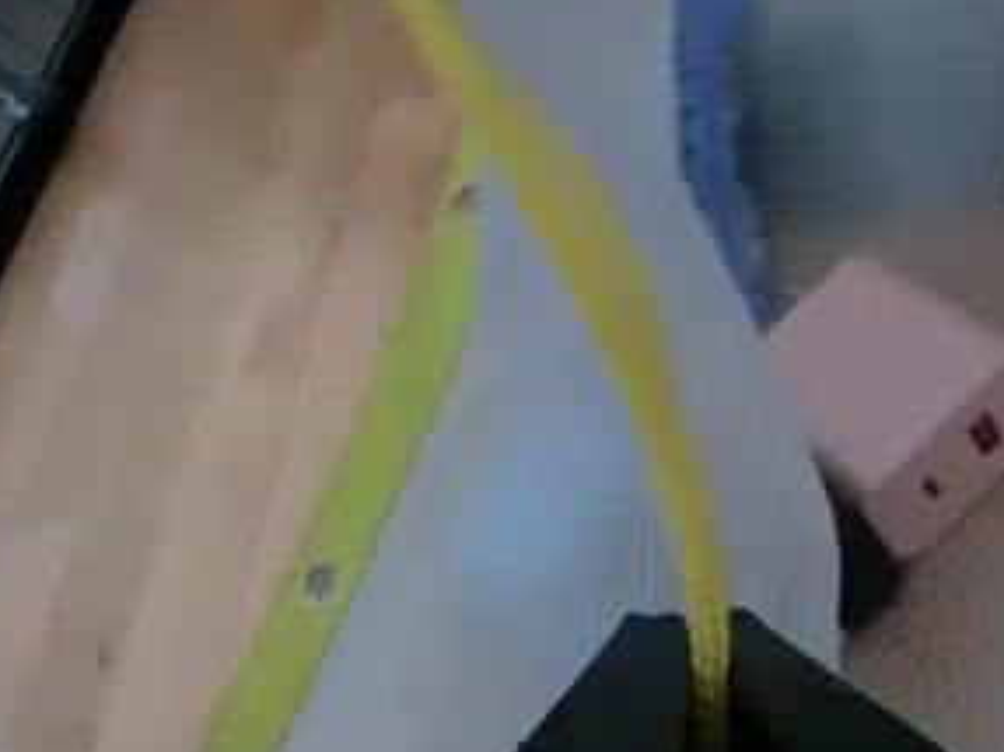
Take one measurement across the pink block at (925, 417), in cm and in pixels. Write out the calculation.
Actual span ≈ 5.2 cm
Endpoints: (811, 292), (993, 491)
Span in the image = √((993 - 811)² + (491 - 292)²) = 270 px
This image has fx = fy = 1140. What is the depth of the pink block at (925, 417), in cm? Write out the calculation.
Distance from the camera = focal length · actual span / span in the image = 1140 · 5.2 / 270 = 22.0 cm
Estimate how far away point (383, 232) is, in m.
0.37
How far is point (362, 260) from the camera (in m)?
0.36
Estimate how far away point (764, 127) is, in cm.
27.8
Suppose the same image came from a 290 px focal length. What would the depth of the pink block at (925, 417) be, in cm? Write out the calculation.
Distance from the camera = focal length · actual span / span in the image = 290 · 5.2 / 270 = 5.6 cm
